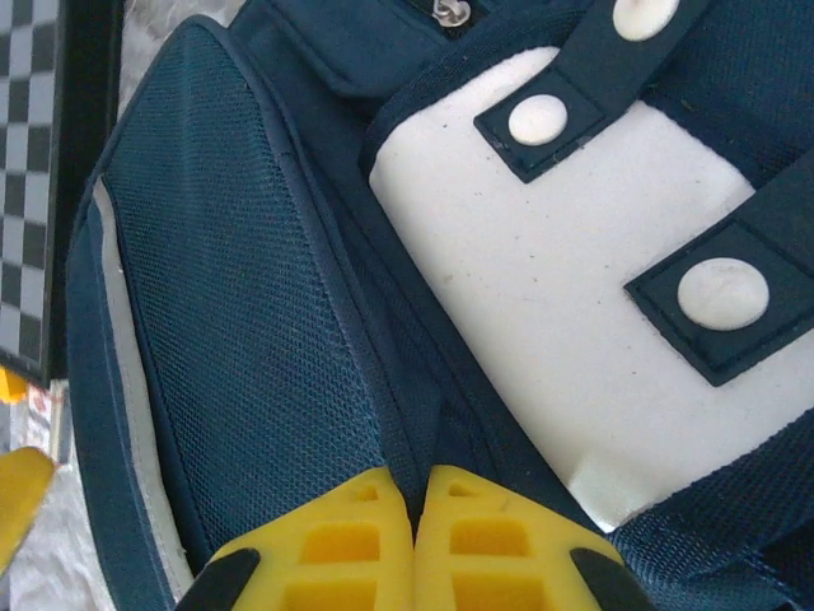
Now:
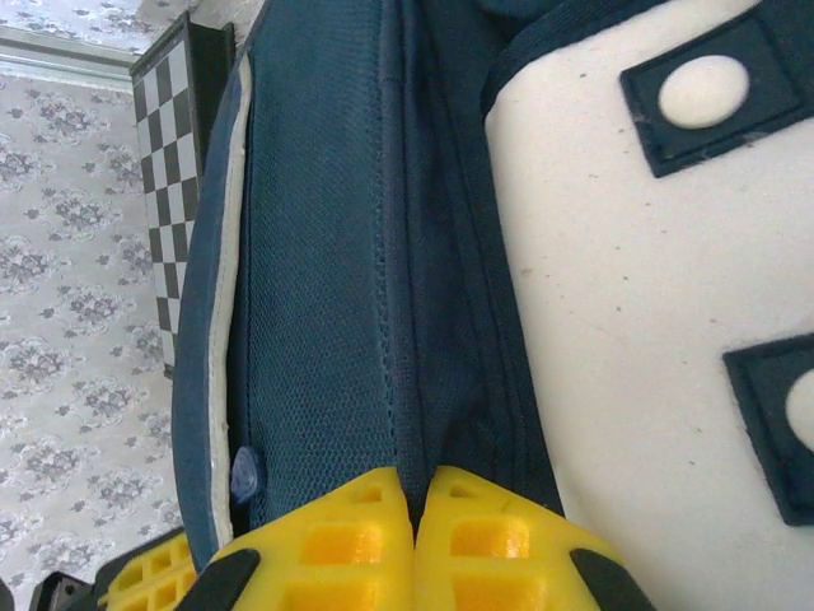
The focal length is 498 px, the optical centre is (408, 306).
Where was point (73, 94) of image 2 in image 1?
out of view
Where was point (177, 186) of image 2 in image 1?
[22, 129]
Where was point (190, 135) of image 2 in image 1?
[50, 76]
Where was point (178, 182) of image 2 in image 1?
[25, 125]
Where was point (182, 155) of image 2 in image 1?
[35, 96]
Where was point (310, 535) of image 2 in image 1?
on the gripper
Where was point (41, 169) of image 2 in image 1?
out of view
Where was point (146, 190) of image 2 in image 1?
out of view
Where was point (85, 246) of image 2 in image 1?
out of view
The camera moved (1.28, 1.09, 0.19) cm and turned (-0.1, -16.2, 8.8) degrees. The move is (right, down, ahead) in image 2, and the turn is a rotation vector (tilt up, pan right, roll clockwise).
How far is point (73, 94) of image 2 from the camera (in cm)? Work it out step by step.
Same point in image 1: out of view, so can't triangulate
Depth ≈ 60.2 cm
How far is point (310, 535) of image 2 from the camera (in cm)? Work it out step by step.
Same point in image 1: it moves with the camera, so can't triangulate
Depth ≈ 6.9 cm
